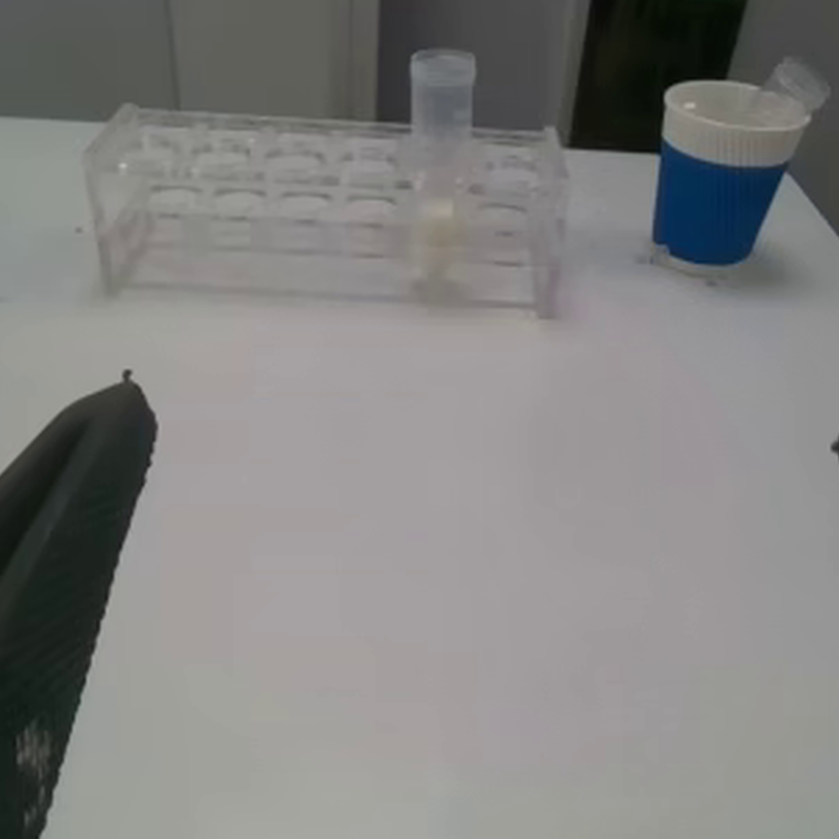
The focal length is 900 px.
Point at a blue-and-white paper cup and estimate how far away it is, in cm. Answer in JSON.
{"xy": [726, 156], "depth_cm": 47.1}
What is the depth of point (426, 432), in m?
0.399
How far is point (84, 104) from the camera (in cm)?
134.7
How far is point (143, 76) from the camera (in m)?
1.321
